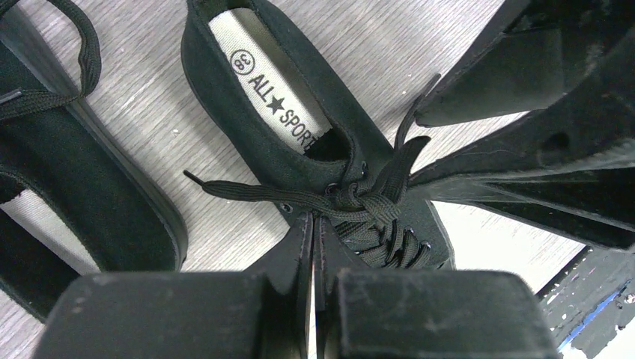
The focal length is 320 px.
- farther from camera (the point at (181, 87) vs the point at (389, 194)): the point at (181, 87)
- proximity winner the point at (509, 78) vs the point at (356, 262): the point at (356, 262)
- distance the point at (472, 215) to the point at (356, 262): 20cm
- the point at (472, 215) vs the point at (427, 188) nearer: the point at (427, 188)
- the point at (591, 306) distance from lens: 31cm
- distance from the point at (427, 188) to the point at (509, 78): 5cm
